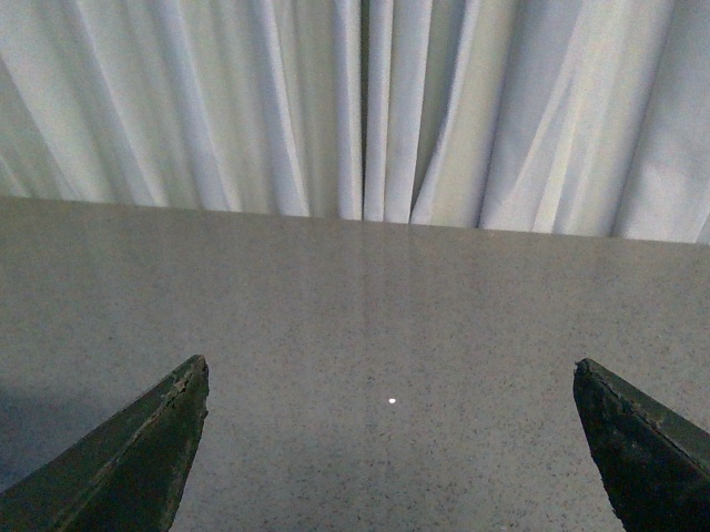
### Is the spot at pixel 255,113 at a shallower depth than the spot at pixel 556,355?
No.

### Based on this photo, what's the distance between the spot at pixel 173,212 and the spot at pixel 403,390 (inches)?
20.8in.

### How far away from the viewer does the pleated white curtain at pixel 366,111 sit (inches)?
23.0in.

